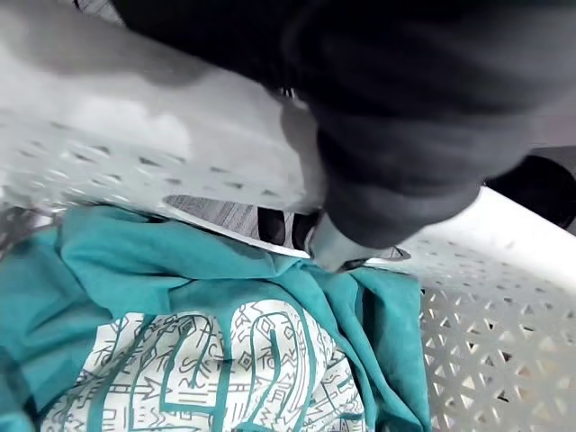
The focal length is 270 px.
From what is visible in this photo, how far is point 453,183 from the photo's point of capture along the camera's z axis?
5.3cm

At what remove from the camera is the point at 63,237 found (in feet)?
0.382

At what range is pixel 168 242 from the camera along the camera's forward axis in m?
0.124

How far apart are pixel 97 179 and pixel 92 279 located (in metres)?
0.055

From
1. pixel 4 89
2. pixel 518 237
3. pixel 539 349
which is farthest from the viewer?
pixel 539 349

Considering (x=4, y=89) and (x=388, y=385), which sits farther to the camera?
(x=388, y=385)

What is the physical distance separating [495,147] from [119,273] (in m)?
0.141

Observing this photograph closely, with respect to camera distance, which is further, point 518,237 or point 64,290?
point 64,290

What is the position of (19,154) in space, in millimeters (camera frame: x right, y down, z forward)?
(-75, -19, 73)

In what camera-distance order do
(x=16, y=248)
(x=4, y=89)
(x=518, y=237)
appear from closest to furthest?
(x=4, y=89) < (x=518, y=237) < (x=16, y=248)

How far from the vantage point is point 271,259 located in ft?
0.447

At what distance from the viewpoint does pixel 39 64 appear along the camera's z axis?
0.048m

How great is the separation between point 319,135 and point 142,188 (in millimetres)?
63

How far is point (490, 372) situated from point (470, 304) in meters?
0.039

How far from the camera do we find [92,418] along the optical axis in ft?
0.345

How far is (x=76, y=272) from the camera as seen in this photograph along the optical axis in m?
0.117

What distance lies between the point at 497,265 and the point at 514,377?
0.101m

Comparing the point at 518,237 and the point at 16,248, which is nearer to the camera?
the point at 518,237

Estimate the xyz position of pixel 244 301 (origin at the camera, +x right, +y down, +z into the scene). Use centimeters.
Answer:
(-2.4, 3.6, 13.1)

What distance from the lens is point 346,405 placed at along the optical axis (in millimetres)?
152

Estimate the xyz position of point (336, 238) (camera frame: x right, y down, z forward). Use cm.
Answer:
(1.2, 0.4, 7.7)

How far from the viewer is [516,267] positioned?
100mm

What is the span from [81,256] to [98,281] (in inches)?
0.51
